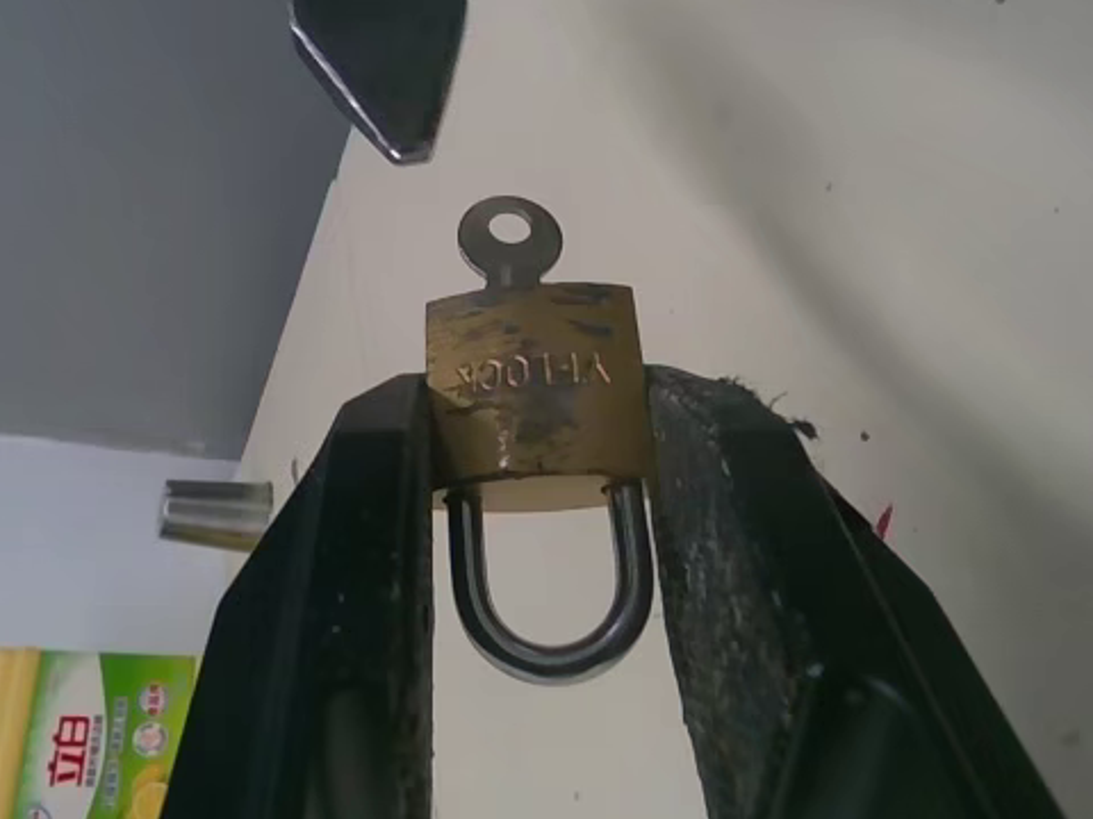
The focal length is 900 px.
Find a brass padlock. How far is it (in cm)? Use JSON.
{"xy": [538, 376], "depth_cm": 9.4}
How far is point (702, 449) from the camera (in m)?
0.078
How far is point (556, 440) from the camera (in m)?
0.091
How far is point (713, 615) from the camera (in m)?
0.074
